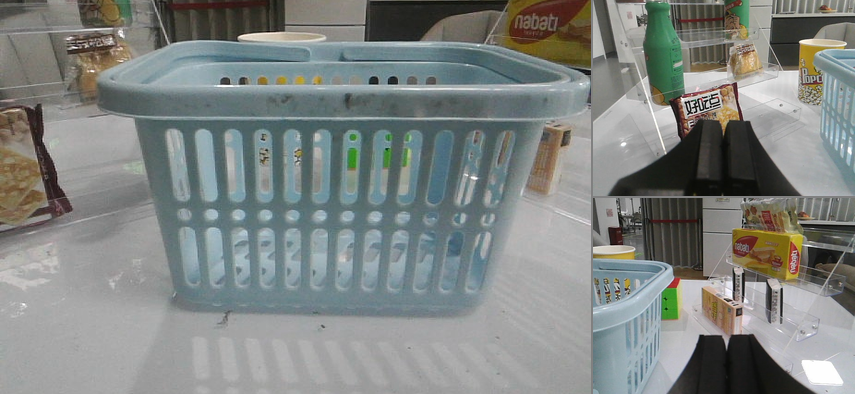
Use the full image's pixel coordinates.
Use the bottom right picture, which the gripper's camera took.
<question>Estimate the distance from the camera to the spot at pixel (793,369). Answer in centimeters. Answer in JSON.</question>
<answer>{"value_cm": 41.7}</answer>
<question>How far back from the lens is the spot at pixel (659,346) in centimeters? Answer in JSON.</question>
<answer>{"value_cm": 40.9}</answer>
<question>What distance separates the colour cube seen at (670,304) from the camera in centimeters? Answer in JSON.</question>
<answer>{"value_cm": 56.6}</answer>
<question>Which one is farther, camera-wise: the yellow nabati box seen at (766,251) or the spot at pixel (714,356)? Answer in JSON.</question>
<answer>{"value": "yellow nabati box seen at (766,251)"}</answer>
<question>How far is the spot at pixel (842,393) from where the picture was taken in centimeters? Answer in JSON.</question>
<answer>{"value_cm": 36.5}</answer>
